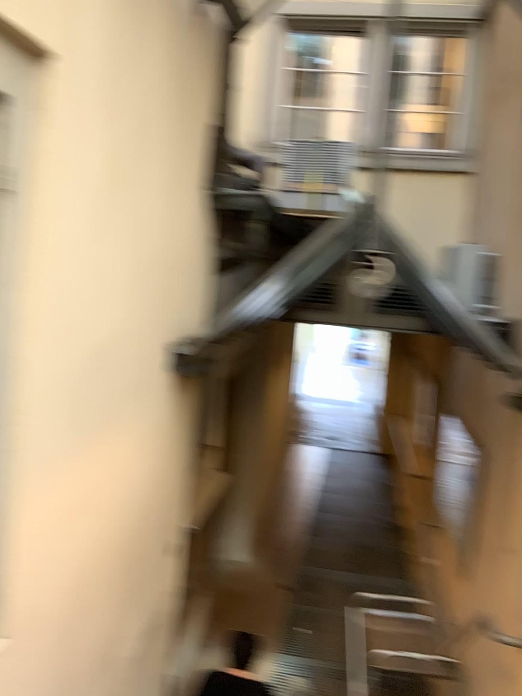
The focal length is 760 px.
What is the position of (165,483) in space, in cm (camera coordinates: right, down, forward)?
(-51, 72, 408)

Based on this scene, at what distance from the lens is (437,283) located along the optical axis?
4527 mm

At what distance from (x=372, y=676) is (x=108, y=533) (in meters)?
2.10

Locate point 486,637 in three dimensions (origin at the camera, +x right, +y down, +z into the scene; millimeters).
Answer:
(1026, 1314, 3539)

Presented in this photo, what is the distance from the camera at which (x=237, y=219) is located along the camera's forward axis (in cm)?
445

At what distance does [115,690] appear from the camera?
3.58m

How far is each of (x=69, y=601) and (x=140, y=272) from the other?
137 centimetres

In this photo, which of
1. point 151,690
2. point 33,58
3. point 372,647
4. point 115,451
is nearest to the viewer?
point 33,58

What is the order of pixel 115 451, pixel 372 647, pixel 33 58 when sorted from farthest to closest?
1. pixel 372 647
2. pixel 115 451
3. pixel 33 58

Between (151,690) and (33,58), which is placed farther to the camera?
(151,690)

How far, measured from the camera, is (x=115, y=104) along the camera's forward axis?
2.77m

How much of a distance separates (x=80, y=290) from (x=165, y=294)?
3.61 feet

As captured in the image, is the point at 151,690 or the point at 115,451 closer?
the point at 115,451

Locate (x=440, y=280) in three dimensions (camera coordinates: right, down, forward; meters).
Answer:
(1.06, -0.40, 4.53)

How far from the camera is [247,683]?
415cm

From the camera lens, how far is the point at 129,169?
3.02m

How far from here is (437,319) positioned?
14.6ft

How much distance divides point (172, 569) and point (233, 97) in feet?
8.71

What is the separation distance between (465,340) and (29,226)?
9.04 feet

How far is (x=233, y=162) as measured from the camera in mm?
4229

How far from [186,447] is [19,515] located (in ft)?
7.02

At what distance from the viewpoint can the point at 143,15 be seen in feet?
9.73
